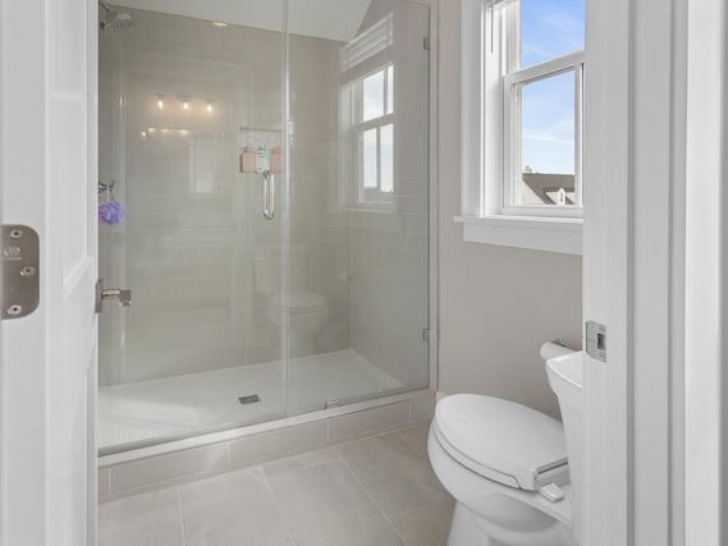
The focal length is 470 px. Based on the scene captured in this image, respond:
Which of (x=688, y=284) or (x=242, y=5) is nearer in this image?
(x=688, y=284)

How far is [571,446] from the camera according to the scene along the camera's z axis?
38.8 inches

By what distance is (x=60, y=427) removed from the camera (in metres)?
0.53

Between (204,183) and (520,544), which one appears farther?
(204,183)

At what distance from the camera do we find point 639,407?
64cm

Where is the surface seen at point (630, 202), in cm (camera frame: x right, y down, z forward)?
(36, -9, 63)

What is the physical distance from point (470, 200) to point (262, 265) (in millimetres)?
1175

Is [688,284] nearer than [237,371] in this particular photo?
Yes

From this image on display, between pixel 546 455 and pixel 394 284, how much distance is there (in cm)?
149

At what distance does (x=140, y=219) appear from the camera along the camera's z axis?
2.39 m

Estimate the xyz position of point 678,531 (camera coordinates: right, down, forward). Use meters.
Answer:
(0.41, 0.33, 0.61)

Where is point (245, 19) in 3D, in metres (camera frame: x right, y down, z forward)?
(-0.61, -1.30, 2.44)

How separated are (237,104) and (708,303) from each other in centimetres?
240

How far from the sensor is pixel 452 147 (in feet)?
7.26

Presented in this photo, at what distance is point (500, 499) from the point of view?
1.15 meters

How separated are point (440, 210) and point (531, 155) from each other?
564 millimetres

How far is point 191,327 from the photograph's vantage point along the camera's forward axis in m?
2.60

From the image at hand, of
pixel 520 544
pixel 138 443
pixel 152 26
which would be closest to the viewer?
pixel 520 544

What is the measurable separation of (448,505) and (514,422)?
54cm

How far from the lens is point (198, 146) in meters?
2.50

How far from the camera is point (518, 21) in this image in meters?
1.91

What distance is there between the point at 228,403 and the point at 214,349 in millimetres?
406

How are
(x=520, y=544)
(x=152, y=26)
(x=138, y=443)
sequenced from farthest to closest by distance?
(x=152, y=26) > (x=138, y=443) > (x=520, y=544)
